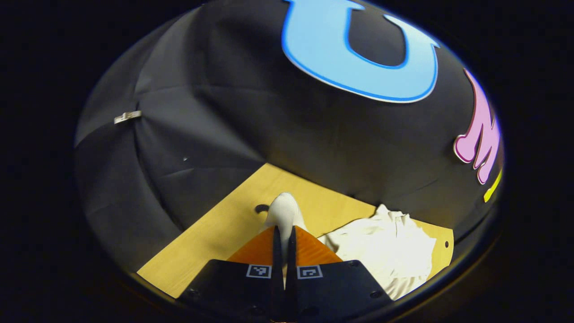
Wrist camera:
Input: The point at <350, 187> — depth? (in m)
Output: 0.40 metres.
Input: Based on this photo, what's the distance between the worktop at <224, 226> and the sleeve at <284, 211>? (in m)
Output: 0.22 metres.
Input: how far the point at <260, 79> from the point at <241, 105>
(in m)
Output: 0.10 metres.
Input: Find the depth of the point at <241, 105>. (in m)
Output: 0.33 metres.
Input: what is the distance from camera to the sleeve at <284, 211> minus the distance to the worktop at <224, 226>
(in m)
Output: -0.13 metres.
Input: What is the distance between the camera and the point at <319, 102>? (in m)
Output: 0.26 metres.
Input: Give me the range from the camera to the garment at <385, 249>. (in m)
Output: 0.26 metres.
